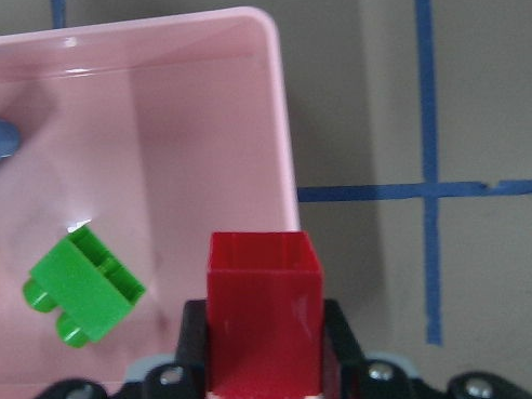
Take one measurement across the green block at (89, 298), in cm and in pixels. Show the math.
Physical size ~ 6.2 cm
Edges: (46, 254), (115, 325)
Size in the image = sqrt((115 - 46)**2 + (325 - 254)**2) = 99 px
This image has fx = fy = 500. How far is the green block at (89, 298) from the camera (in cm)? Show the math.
Depth = focal length * physical size / size in the image = 500 * 6.2 / 99 = 31.3 cm
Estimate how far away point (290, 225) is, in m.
0.24
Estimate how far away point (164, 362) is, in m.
0.12
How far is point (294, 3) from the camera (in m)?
0.32
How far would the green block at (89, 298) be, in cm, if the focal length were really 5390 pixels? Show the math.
Depth = focal length * physical size / size in the image = 5390 * 6.2 / 99 = 337.6 cm
